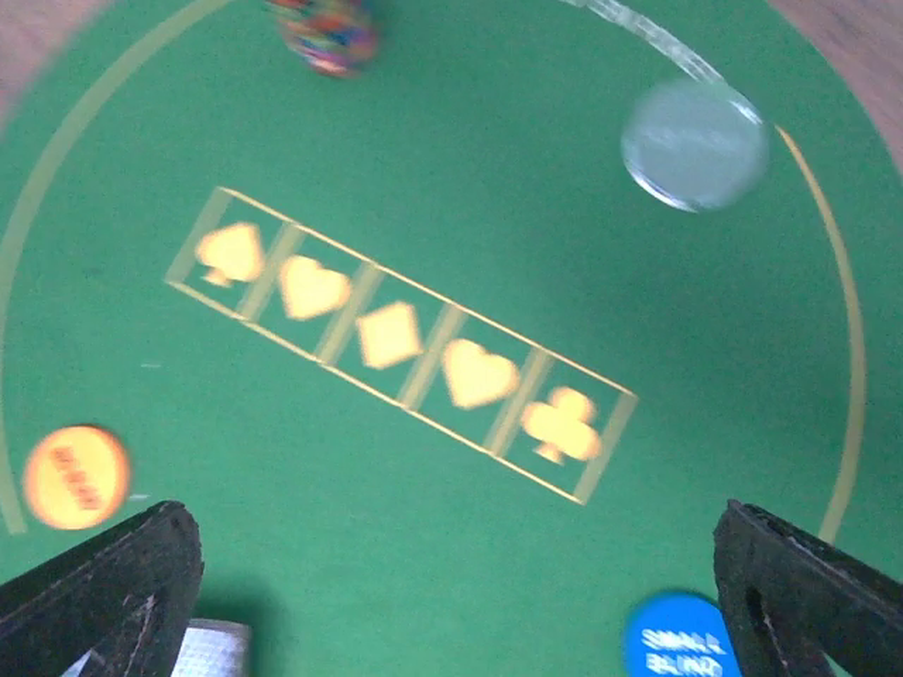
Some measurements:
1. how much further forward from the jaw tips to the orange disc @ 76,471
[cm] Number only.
13.9
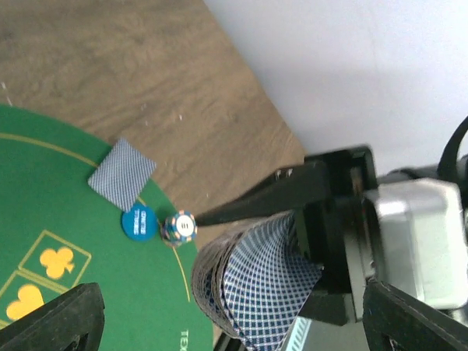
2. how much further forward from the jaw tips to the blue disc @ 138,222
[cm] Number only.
26.4
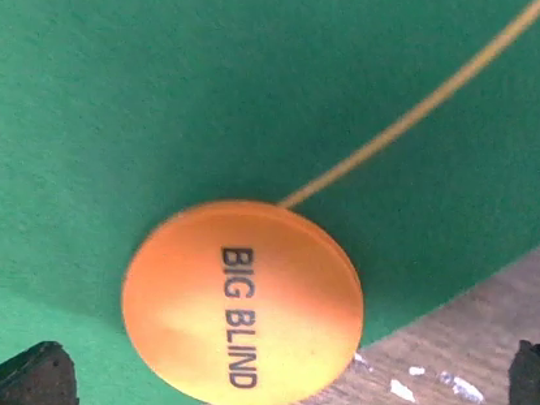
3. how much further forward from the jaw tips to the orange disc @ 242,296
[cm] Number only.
0.8
